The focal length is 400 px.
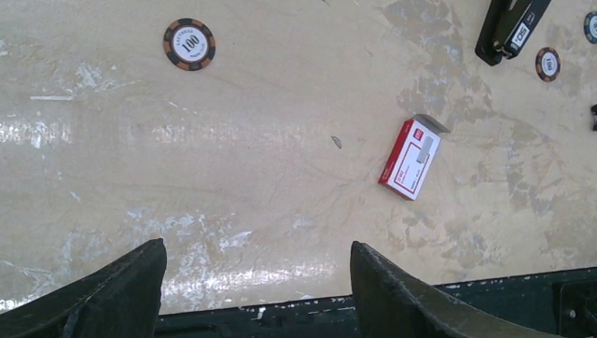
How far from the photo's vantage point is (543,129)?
19.03 inches

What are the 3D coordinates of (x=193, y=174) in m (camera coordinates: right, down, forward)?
(-0.083, 0.004, 0.311)

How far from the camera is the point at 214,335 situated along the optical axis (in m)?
0.312

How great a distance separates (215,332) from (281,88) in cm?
20.8

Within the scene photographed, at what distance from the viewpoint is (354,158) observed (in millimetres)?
374

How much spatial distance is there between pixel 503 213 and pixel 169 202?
14.30 inches

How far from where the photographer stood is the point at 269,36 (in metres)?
0.338

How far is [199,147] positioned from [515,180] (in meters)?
0.359

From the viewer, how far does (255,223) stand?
1.092 ft

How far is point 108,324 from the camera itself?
0.093 meters

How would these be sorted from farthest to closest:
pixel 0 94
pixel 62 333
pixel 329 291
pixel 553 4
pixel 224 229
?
pixel 553 4 → pixel 329 291 → pixel 224 229 → pixel 0 94 → pixel 62 333

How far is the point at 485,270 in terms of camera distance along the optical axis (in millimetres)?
445

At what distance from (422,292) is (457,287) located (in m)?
0.370

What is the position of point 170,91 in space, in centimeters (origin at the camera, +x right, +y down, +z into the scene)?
(-9.8, -5.9, 30.4)

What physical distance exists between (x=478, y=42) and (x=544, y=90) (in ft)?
0.380

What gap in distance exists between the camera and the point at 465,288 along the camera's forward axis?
0.429 meters

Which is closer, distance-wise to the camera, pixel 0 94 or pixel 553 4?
pixel 0 94

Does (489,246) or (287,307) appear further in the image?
(489,246)

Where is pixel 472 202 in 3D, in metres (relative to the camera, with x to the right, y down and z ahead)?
(0.186, 0.036, 0.436)

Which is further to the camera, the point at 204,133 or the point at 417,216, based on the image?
the point at 417,216

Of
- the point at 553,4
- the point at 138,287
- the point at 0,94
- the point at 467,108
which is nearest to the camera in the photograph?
the point at 138,287

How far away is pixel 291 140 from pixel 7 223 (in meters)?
0.218

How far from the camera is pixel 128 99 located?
29.1 centimetres
